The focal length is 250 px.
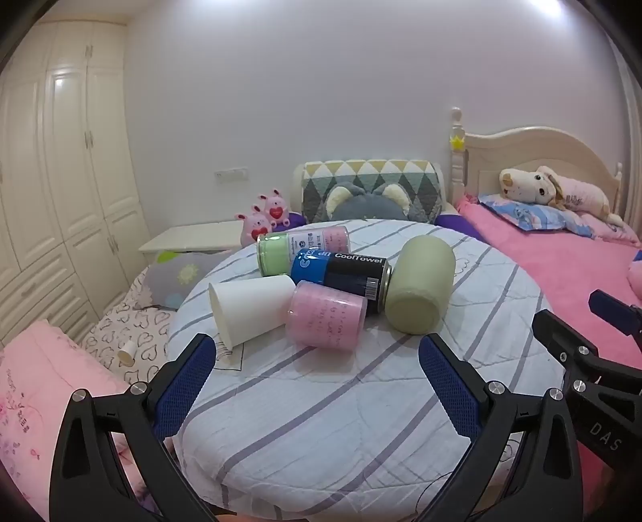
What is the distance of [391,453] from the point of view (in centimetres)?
13.2

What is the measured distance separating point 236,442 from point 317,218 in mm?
1024

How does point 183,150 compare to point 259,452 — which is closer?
point 259,452

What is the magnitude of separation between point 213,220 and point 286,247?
1391mm

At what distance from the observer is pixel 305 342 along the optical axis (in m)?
0.227

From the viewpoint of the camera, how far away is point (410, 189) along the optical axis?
1.030 metres

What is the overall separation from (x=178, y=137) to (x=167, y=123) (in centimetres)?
15.6

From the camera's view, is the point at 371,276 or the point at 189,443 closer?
the point at 189,443

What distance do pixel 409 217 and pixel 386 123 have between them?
0.529 meters

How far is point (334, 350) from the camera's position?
23.4 centimetres

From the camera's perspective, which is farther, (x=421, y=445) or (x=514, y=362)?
(x=514, y=362)

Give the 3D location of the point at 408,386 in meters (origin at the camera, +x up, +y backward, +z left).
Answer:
(-0.106, -0.185, -0.080)

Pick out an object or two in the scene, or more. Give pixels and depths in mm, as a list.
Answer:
- olive green cup (419, 289): 218 mm
- blue-black CoolTowel can (341, 275): 266 mm
- nightstand (193, 237): 1348 mm
- patterned cushion (370, 175): 1075 mm
- green-pink jar (273, 255): 341 mm
- pink cup (325, 315): 216 mm

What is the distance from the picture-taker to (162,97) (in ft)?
3.763

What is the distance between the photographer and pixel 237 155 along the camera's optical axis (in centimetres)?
129.9

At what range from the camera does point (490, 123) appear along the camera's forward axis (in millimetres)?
918

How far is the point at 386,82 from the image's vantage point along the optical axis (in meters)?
0.956

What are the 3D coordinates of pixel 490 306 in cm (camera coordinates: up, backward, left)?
(-5.3, -24.9, -21.7)
